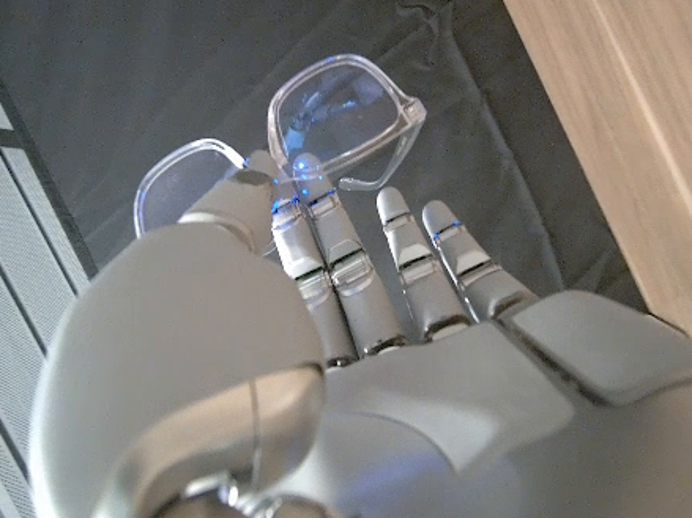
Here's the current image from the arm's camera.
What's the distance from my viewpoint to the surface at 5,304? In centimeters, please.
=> 108.5 cm
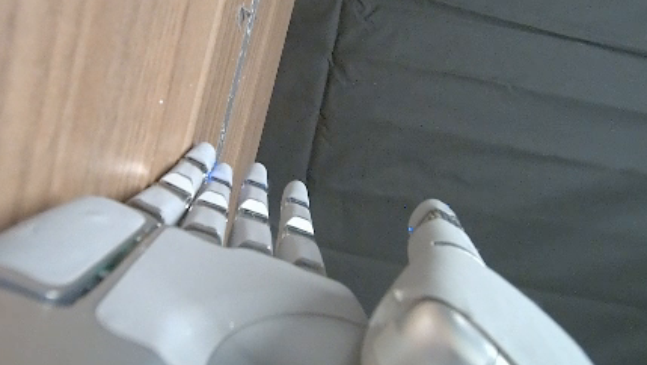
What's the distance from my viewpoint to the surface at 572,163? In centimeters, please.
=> 56.9 cm
